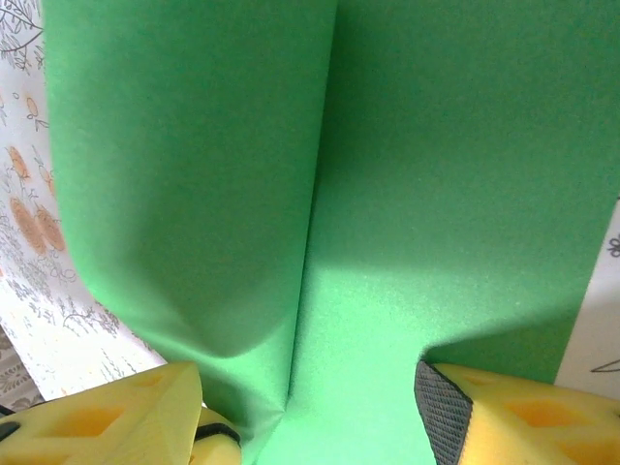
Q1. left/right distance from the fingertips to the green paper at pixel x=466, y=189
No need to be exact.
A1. right: 26 millimeters

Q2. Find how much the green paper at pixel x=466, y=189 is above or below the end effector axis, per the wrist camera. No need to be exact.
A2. up: 50 millimeters

